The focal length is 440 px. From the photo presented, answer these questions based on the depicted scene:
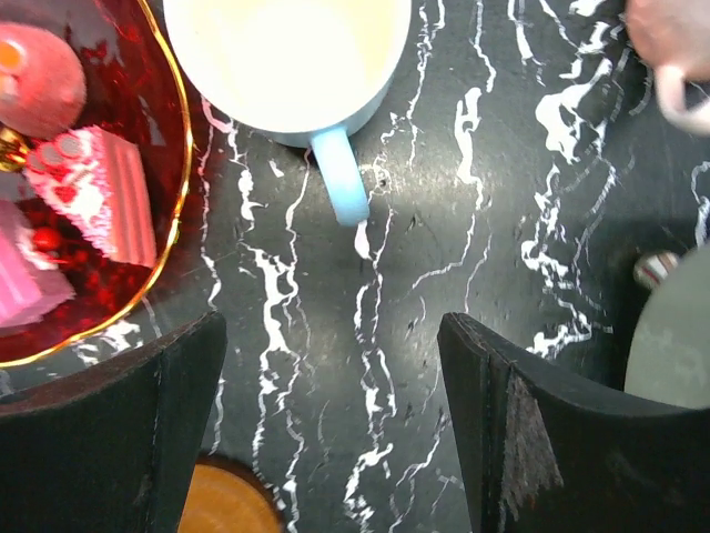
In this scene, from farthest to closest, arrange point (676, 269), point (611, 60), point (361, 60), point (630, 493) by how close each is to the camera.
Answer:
1. point (611, 60)
2. point (676, 269)
3. point (361, 60)
4. point (630, 493)

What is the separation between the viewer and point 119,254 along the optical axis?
213 mm

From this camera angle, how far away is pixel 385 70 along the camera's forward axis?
5.70 inches

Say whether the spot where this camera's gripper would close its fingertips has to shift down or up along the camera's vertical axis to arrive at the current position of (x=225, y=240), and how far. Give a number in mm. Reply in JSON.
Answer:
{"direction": "up", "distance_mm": 35}

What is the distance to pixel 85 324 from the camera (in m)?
0.246

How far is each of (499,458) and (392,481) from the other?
20.9 centimetres

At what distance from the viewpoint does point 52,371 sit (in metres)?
0.272

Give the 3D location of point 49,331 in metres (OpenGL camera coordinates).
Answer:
(-0.171, -0.034, -0.242)

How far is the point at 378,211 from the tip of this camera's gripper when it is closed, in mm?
120

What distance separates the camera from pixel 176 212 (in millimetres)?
219

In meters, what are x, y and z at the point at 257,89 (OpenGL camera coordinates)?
(-0.034, 0.063, -0.151)

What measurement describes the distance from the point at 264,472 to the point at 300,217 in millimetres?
165

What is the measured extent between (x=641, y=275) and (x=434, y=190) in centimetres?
12.8

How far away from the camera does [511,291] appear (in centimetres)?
26.1

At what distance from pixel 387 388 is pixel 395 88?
177 millimetres

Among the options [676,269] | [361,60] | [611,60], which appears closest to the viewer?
[361,60]

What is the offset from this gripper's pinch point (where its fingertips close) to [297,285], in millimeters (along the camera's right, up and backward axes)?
(-27, 8, -113)

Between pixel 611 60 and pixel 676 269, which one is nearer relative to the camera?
pixel 676 269

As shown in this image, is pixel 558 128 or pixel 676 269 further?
pixel 558 128

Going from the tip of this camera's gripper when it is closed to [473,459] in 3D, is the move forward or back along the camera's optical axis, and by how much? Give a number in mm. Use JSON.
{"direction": "back", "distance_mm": 37}

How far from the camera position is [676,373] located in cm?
20.5

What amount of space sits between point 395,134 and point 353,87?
4.02 inches

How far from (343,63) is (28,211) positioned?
0.211m

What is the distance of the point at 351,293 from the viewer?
263 millimetres

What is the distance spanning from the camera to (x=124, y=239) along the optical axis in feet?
0.713

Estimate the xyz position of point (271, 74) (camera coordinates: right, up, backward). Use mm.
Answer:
(-30, 69, -153)

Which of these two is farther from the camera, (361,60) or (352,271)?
(352,271)
